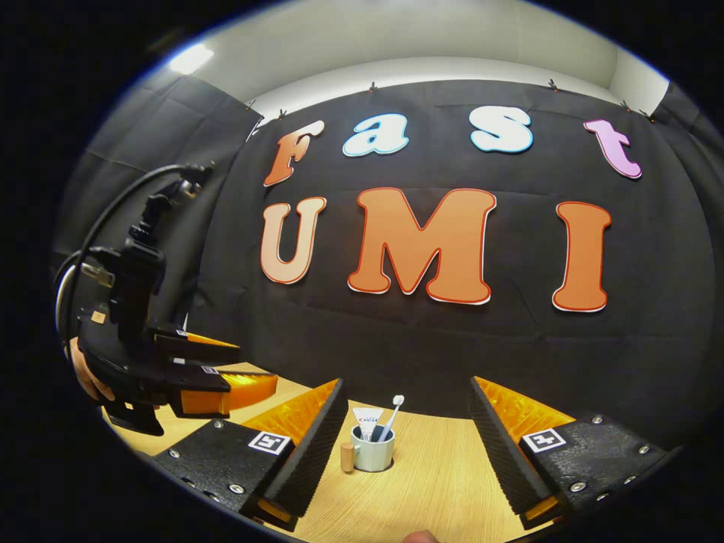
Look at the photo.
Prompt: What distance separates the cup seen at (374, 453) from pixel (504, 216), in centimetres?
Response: About 59.9 cm apart.

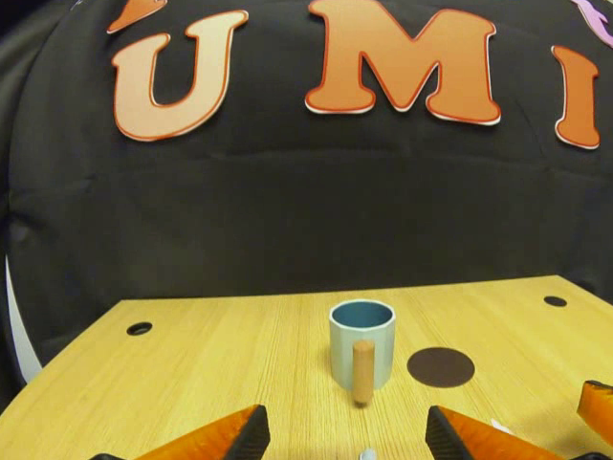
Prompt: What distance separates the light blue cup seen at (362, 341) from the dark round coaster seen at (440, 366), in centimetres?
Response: About 17.0 cm apart.

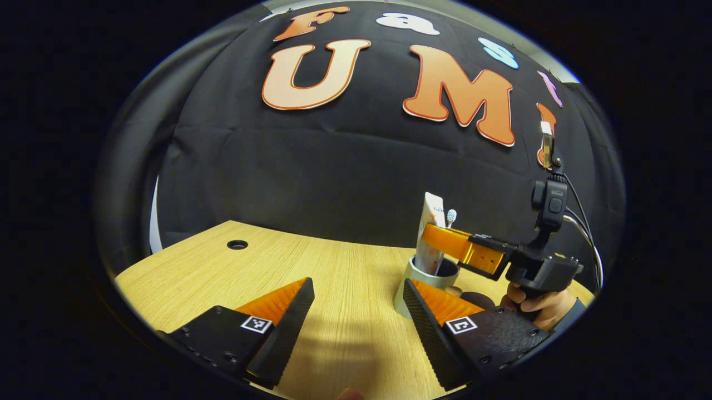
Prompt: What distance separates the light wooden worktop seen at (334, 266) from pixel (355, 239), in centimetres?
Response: About 6.4 cm apart.

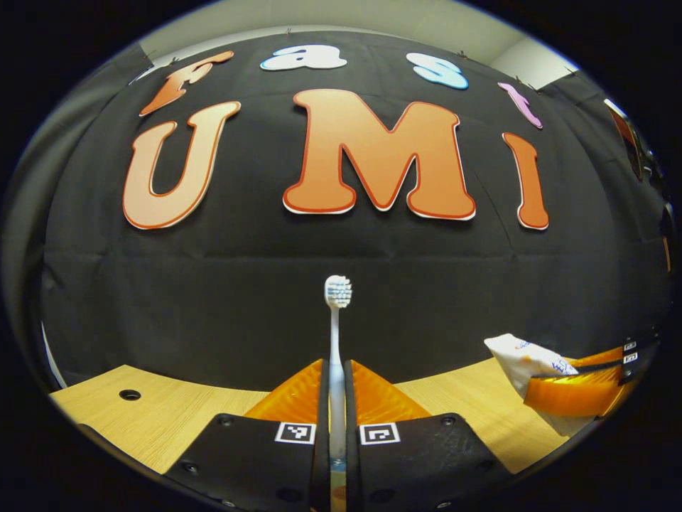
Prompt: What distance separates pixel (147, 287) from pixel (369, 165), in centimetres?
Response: About 20.2 cm apart.

